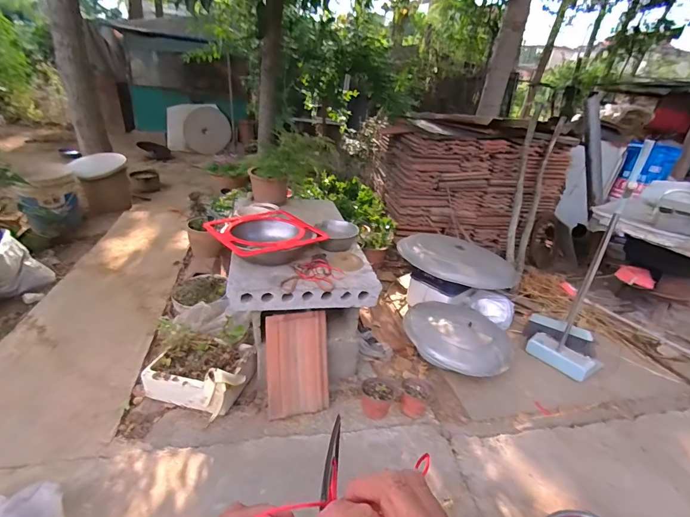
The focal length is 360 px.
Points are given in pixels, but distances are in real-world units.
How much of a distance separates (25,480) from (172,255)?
1.320m

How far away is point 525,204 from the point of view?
2506 millimetres

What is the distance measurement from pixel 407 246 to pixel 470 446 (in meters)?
0.997

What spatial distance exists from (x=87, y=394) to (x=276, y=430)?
63.2 centimetres

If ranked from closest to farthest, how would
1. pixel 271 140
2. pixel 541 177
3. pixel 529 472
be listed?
pixel 529 472 < pixel 271 140 < pixel 541 177

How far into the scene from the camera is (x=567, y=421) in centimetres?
131.7

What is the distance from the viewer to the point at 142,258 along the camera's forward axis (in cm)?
204.9

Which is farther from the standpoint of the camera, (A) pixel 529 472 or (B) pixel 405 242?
(B) pixel 405 242

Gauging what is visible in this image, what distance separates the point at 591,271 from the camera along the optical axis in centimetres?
140.4

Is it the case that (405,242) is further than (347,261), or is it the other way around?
(405,242)

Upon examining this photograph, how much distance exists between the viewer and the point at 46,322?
1.540 metres

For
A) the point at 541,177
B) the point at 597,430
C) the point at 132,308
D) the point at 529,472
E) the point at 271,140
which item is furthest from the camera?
the point at 541,177

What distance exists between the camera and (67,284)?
1766 mm

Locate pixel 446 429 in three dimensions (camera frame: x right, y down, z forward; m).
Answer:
(0.345, 0.582, 1.226)

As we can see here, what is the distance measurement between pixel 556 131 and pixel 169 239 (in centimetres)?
261.6

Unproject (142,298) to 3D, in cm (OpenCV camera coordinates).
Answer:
(-95.2, 18.6, 169.8)

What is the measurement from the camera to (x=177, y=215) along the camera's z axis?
101.84 inches

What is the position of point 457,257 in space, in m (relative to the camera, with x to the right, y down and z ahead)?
(0.564, -0.008, 1.813)

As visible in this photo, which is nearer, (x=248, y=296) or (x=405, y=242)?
(x=248, y=296)

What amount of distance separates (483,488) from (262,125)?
1750 mm

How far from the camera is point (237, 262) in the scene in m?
1.168

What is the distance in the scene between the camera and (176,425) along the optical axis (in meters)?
1.144

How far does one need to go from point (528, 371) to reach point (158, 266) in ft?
6.511
